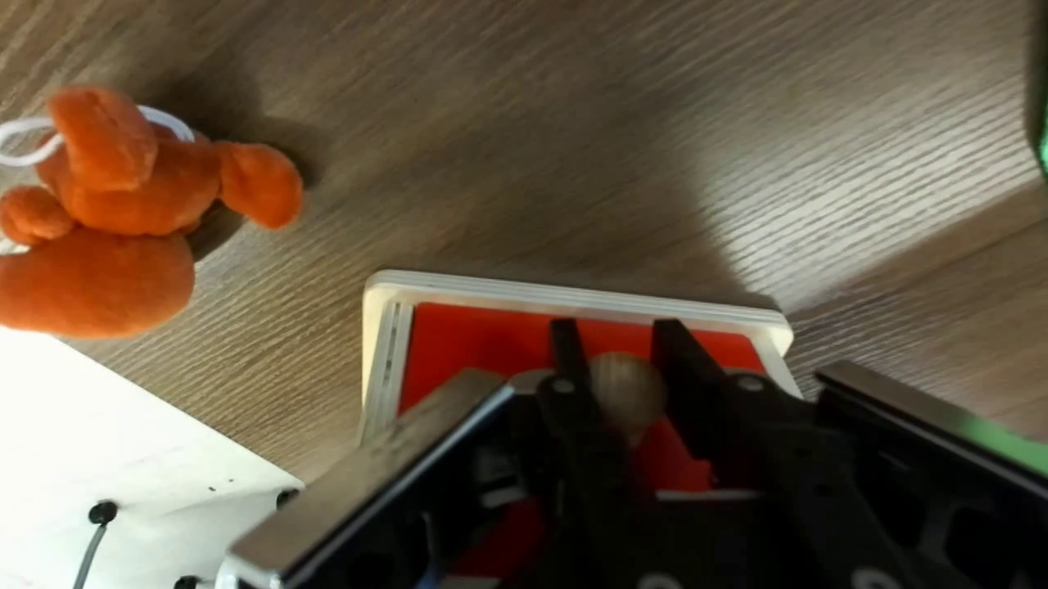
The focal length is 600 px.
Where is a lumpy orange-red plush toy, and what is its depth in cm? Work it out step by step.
Location: (100, 279)
Edges: (102, 337), (175, 133)
Apparent size = √((175 - 102)² + (337 - 133)²) = 217 px
True size ≈ 5.7 cm
Distance from the camera = focal length · true size / apparent size = 600 · 5.7 / 217 = 15.8 cm
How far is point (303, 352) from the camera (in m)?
0.23
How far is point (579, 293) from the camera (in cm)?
20.2
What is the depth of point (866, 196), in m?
0.18
